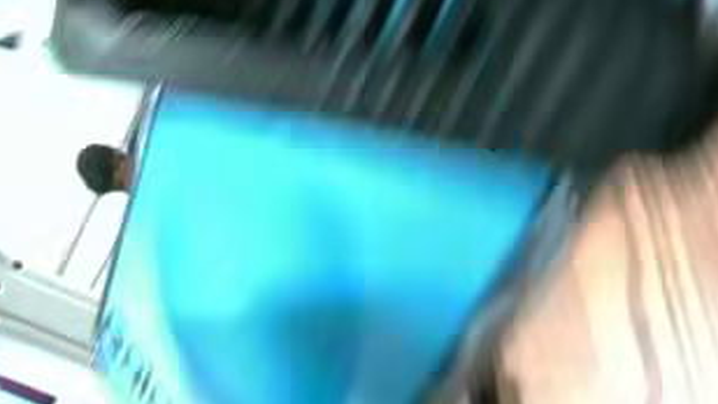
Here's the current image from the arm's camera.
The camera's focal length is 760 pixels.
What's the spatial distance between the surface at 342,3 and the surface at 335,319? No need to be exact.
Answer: 41 mm.
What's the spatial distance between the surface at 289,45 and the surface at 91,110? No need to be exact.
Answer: 3057 mm.
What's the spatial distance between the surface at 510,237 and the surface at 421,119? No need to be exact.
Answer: 16 mm.
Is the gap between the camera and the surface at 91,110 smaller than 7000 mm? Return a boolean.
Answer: True
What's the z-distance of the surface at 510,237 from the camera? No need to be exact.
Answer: 77 mm.
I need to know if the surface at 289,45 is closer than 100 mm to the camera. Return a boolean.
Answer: True
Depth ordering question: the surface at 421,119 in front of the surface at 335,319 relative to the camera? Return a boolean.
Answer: True
